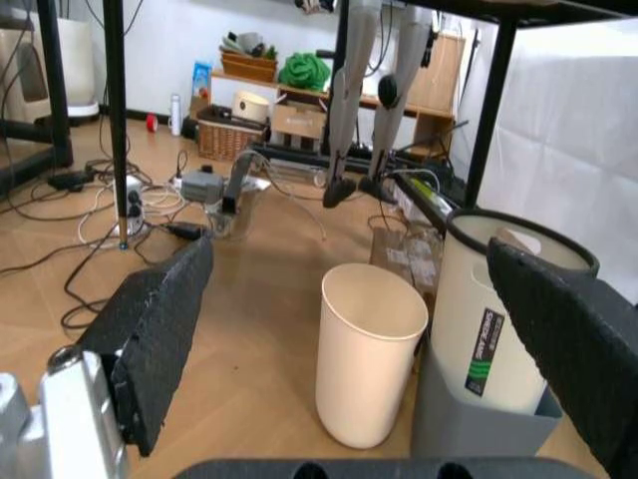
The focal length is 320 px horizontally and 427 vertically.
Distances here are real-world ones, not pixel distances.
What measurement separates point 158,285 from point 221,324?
0.91 metres

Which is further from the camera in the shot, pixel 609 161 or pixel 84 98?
pixel 84 98

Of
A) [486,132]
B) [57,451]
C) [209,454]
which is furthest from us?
[486,132]

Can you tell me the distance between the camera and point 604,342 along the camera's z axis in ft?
0.24

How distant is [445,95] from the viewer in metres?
2.38

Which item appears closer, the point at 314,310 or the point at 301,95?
the point at 314,310

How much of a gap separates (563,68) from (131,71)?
109.78 inches

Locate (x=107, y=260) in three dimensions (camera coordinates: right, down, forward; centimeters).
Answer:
(-71.9, 5.6, 109.0)

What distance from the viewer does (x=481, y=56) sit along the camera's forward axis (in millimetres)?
2117

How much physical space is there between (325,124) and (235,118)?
0.58 metres

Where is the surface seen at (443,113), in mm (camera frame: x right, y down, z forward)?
(937, -702, 2393)

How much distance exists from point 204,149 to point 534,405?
6.630 ft

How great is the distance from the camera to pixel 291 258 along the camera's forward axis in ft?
4.29

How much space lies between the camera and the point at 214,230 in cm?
132.8

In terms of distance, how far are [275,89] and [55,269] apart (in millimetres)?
1621

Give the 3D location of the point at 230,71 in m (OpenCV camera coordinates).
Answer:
(-0.606, -0.880, 2.249)

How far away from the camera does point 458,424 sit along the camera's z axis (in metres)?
0.54

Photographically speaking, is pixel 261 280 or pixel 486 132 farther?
pixel 261 280

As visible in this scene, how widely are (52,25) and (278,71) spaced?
1.39 meters

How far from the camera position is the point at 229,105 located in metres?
2.30

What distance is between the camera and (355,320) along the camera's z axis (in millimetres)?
804

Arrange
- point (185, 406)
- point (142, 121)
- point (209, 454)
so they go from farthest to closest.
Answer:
point (142, 121), point (185, 406), point (209, 454)

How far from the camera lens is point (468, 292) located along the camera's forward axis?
1.672 feet
